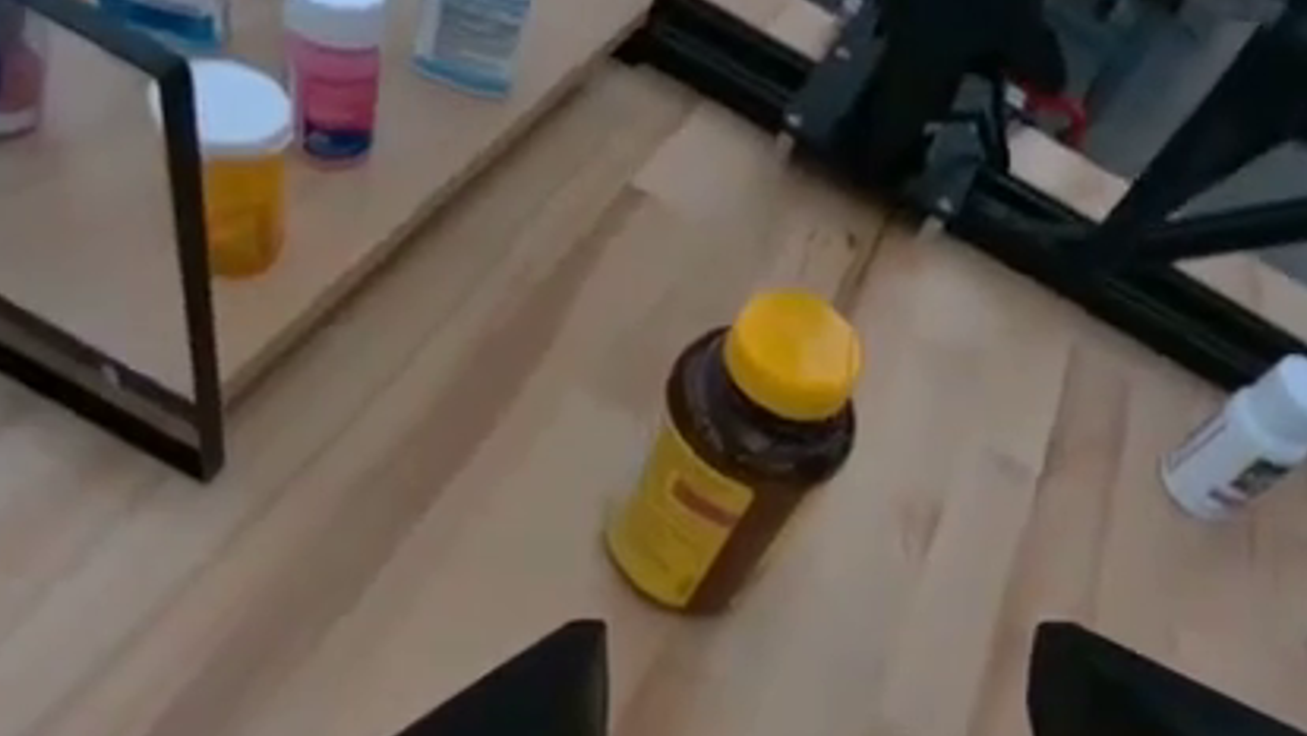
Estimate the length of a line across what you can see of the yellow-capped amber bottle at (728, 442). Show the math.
Physical size ~ 6.1 cm
Edge pixels: (666, 391), (800, 502)
Apparent size = sqrt((800 - 666)**2 + (502 - 391)**2) = 174 px
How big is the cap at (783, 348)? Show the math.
Physical size ~ 4.6 cm
Edge pixels: (732, 323), (854, 383)
Apparent size = sqrt((854 - 732)**2 + (383 - 323)**2) = 136 px
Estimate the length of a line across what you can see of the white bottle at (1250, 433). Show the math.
Physical size ~ 4.6 cm
Edge pixels: (1225, 406), (1285, 472)
Apparent size = sqrt((1285 - 1225)**2 + (472 - 406)**2) = 89 px
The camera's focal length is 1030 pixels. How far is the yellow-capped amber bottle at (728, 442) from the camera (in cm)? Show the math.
Distance from the camera = focal length * physical size / apparent size = 1030 * 6.1 / 174 = 36.1 cm
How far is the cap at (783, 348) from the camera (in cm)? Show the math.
Distance from the camera = focal length * physical size / apparent size = 1030 * 4.6 / 136 = 34.8 cm
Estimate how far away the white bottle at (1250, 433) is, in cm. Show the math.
Distance from the camera = focal length * physical size / apparent size = 1030 * 4.6 / 89 = 53.2 cm
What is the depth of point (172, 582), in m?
0.363
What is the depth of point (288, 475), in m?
0.403
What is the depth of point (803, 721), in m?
0.421
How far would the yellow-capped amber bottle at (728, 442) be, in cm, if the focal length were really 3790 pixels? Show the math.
Distance from the camera = focal length * physical size / apparent size = 3790 * 6.1 / 174 = 132.9 cm
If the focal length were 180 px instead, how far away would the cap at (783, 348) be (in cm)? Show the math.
Distance from the camera = focal length * physical size / apparent size = 180 * 4.6 / 136 = 6.1 cm
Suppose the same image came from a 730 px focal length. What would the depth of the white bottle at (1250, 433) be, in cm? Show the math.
Distance from the camera = focal length * physical size / apparent size = 730 * 4.6 / 89 = 37.7 cm
